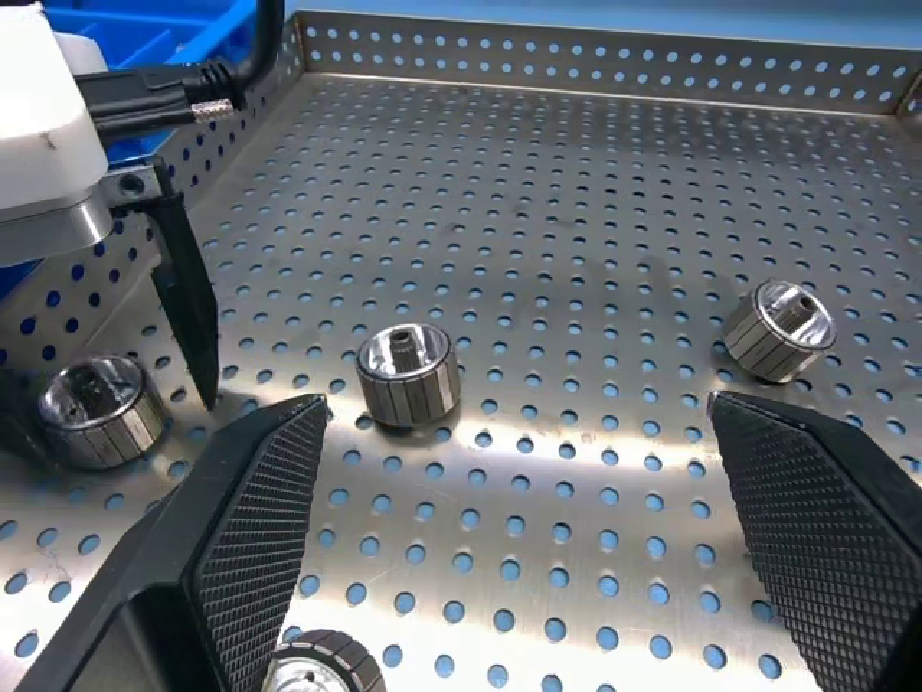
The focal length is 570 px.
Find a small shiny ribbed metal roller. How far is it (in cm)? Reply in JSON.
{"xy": [408, 364], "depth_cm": 21.7}
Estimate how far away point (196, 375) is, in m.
0.215
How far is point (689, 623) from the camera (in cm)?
17.9
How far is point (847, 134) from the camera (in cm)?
39.4
